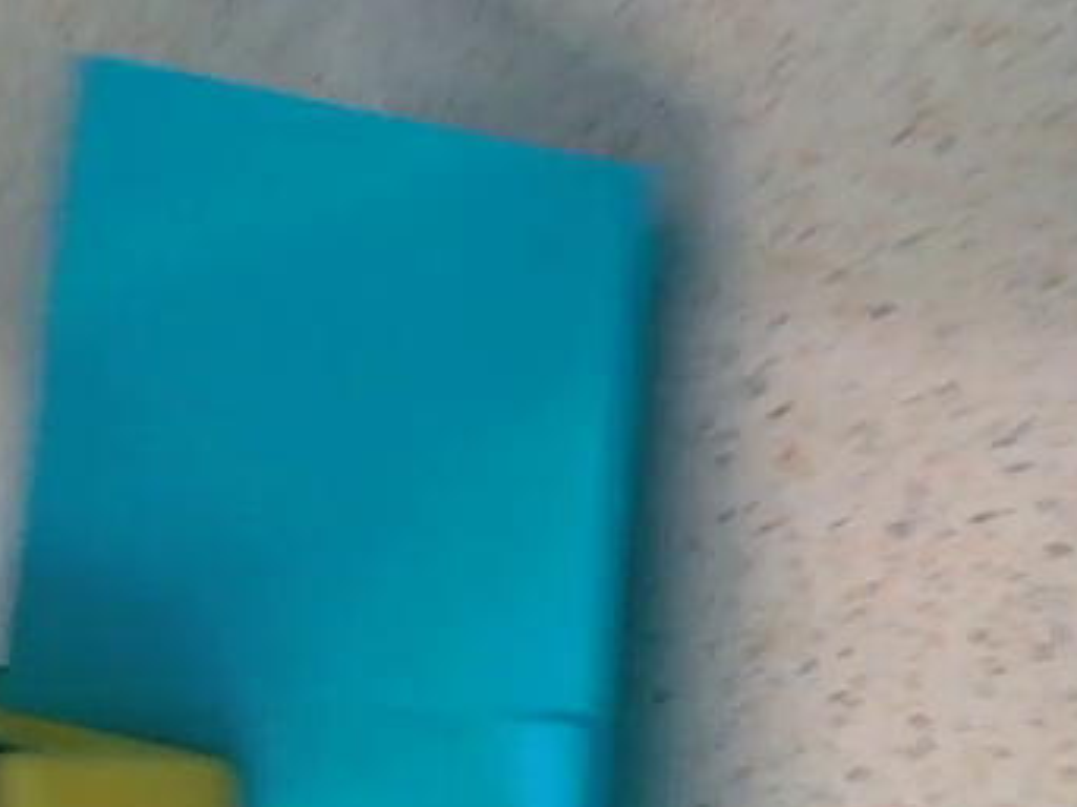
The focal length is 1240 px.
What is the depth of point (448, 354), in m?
0.207
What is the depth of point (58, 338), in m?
0.198
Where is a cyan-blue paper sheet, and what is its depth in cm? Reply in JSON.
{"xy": [332, 455], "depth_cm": 20.2}
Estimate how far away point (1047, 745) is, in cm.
19.9
